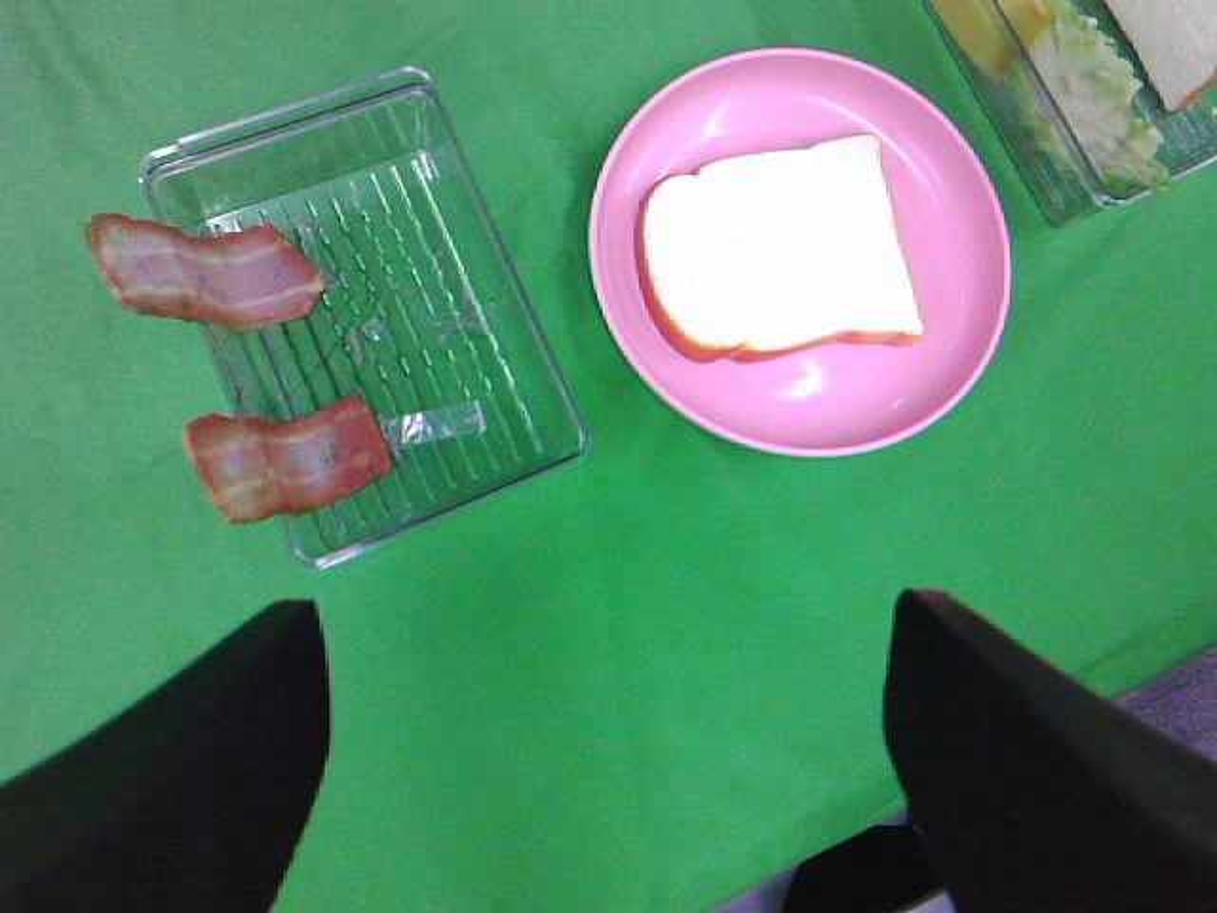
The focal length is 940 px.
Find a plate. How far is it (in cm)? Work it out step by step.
Position in the image: (843, 398)
Edge pixels: (590, 252), (1008, 252)
Span in the image = 1008 - 590 = 418 px
Actual span ≈ 20.8 cm
Distance = focal length · actual span / span in the image = 940 · 20.8 / 418 = 46.8 cm
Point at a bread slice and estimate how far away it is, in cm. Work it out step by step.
Position in the image: (771, 248)
Edge pixels: (643, 280), (895, 236)
Span in the image = √((895 - 643)² + (280 - 236)²) = 256 px
Actual span ≈ 12.9 cm
Distance = focal length · actual span / span in the image = 940 · 12.9 / 256 = 47.4 cm
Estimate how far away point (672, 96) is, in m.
0.460
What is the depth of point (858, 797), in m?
0.442
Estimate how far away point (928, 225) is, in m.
0.487
